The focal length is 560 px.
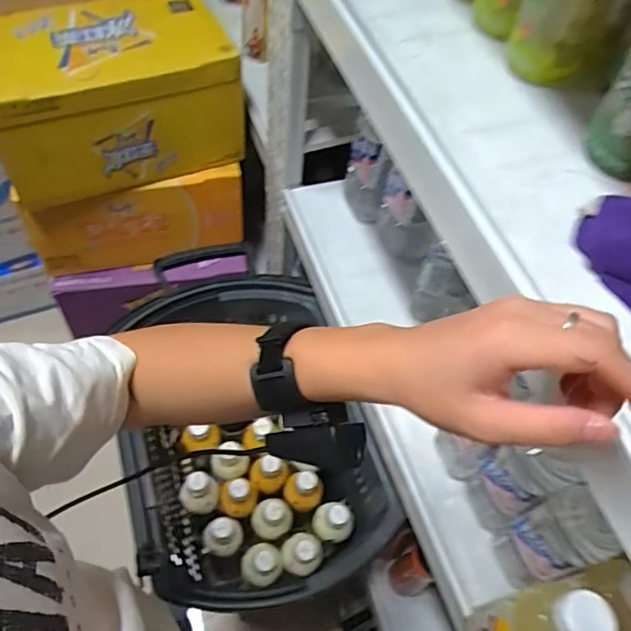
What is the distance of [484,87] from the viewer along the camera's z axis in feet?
1.641

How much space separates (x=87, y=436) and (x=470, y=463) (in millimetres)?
430

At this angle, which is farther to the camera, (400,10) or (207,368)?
(400,10)

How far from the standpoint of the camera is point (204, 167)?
1.045 metres

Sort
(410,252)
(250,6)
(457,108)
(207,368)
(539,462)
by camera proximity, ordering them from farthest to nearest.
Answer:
(250,6) → (410,252) → (539,462) → (457,108) → (207,368)

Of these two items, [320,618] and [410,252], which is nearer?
[410,252]

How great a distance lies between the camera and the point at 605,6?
0.461 metres

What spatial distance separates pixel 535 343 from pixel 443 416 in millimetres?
61

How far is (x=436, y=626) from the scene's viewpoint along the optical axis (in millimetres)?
975

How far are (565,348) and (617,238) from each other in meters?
0.155

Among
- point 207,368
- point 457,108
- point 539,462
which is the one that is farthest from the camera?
point 539,462

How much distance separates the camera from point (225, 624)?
1367 mm

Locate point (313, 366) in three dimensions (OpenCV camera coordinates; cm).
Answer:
(-0.2, 3.1, 34.0)

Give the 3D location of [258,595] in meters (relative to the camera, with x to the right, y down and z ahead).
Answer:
(-0.074, 0.359, 0.714)

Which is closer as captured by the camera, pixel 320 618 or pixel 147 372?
pixel 147 372

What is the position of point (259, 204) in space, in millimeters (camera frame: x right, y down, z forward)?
(-135, -266, 1357)

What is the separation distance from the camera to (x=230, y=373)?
0.379 metres

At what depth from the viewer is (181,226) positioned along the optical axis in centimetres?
111.4

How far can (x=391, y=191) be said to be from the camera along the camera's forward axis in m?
0.785

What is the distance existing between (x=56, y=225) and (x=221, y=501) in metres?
0.587

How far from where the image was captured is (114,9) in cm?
99.6

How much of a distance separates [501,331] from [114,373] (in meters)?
0.253

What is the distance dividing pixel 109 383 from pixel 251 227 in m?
1.056
